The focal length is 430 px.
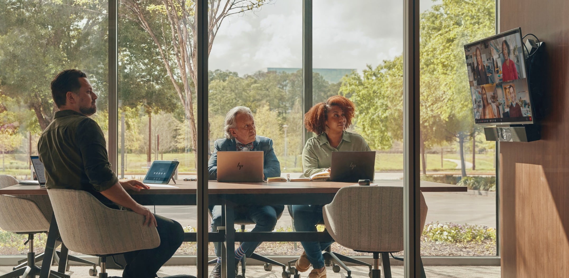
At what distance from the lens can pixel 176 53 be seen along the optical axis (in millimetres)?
2256

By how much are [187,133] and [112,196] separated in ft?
1.65

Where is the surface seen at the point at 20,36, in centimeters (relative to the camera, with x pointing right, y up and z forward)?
(-155, 60, 251)

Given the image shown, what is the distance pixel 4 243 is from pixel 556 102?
3.49 meters

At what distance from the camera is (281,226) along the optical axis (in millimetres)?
3127

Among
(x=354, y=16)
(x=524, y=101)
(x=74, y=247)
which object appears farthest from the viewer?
(x=354, y=16)

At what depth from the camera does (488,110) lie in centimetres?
292

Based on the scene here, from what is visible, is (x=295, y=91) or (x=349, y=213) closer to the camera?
(x=349, y=213)

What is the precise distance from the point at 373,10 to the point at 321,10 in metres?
0.50

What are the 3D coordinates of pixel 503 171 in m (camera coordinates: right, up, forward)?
(1.60, -0.24, 3.10)

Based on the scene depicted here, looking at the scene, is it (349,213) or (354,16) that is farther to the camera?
(354,16)

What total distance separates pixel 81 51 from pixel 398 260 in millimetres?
2165

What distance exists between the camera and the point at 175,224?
2.32 m

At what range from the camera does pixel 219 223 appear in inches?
105

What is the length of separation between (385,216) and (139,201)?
4.39 ft

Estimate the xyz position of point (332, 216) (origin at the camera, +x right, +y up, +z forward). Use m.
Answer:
(0.28, -0.45, 2.46)

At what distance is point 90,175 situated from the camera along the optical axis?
214cm

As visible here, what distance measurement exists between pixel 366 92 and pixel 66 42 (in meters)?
2.20

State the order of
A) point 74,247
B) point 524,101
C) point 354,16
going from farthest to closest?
point 354,16 > point 524,101 > point 74,247

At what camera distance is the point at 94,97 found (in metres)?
2.38

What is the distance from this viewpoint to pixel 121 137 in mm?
2301

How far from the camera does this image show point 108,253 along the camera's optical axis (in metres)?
2.25

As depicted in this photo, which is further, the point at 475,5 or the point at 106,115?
the point at 475,5
